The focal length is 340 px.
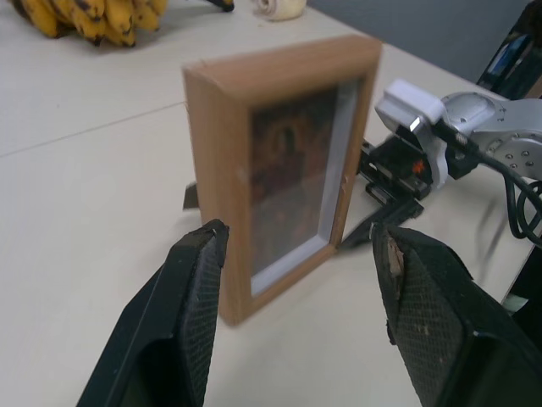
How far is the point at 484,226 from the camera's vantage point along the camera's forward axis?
1.068ft

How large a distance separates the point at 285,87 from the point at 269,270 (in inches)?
5.09

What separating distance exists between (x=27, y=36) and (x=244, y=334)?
1.566 ft

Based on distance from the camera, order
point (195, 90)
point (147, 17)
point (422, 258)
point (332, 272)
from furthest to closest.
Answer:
point (147, 17), point (332, 272), point (195, 90), point (422, 258)

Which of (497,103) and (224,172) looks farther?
(497,103)

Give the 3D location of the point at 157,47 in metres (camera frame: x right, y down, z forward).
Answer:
(-0.160, -0.221, 0.463)

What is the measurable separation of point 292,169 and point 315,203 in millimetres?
48

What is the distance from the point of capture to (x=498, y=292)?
0.905ft

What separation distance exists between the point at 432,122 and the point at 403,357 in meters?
0.211

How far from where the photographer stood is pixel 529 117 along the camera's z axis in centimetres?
28.0

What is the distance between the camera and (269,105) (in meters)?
0.141

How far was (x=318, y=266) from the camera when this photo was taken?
262 millimetres

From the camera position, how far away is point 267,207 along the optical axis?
0.189 m

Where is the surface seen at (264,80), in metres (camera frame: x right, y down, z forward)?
(-0.003, -0.049, 0.133)

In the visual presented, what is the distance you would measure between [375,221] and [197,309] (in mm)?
228

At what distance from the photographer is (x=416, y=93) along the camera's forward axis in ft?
0.826

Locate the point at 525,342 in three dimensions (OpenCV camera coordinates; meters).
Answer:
(0.044, 0.024, 0.057)

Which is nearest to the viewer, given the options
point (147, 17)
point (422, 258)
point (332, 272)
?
point (422, 258)

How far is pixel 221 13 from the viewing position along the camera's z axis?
0.592 meters

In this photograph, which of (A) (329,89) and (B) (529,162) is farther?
(B) (529,162)

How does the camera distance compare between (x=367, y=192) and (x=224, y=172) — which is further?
(x=367, y=192)

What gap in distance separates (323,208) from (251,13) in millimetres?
528

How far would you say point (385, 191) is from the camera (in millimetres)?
303
